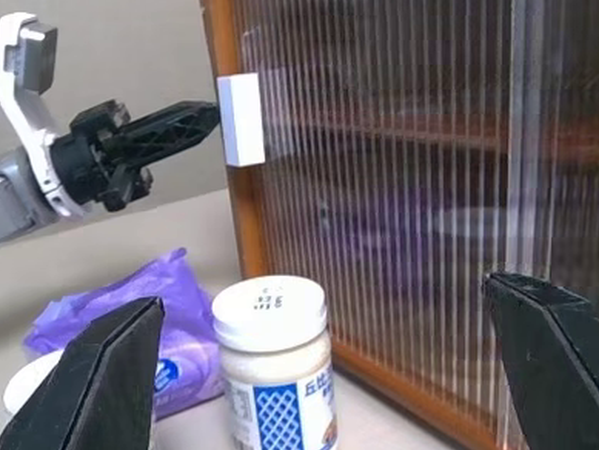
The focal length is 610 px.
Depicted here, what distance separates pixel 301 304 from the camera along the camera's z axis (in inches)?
10.79

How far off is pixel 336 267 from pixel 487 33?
0.147 meters

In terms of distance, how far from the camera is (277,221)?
37.8 centimetres

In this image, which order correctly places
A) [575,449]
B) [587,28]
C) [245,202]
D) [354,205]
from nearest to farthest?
[575,449] < [587,28] < [354,205] < [245,202]

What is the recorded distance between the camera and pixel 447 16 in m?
0.254

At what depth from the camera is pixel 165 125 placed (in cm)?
38.8

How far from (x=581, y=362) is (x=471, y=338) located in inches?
7.82

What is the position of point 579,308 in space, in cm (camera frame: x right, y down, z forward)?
(3.9, 1.2, 8.8)

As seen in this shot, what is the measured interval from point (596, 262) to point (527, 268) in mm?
27

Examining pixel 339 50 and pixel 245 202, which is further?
pixel 245 202

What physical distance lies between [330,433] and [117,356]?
0.728 ft

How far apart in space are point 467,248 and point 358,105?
9.1 cm

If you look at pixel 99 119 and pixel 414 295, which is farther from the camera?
pixel 99 119

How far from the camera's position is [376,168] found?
0.993 feet

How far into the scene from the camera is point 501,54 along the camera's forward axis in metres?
0.237

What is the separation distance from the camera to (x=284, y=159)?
14.26 inches

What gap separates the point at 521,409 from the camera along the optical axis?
9.5cm

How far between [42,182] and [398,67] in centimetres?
23.0

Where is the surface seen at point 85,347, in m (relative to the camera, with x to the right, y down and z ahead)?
(-0.030, 0.017, 0.082)

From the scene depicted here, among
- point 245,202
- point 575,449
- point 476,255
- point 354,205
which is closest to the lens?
point 575,449

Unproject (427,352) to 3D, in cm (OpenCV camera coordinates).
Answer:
(6.1, 6.1, 29.5)

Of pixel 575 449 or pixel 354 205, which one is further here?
pixel 354 205

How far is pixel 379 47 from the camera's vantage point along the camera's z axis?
28.8 cm
